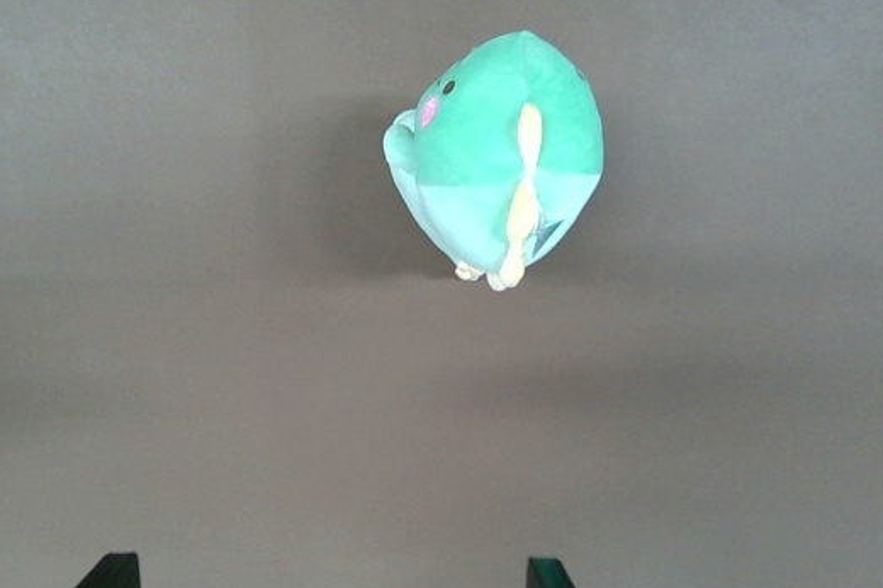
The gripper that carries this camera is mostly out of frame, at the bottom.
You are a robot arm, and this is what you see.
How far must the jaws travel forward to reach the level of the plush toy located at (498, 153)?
18.0 cm
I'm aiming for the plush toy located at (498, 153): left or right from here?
Right
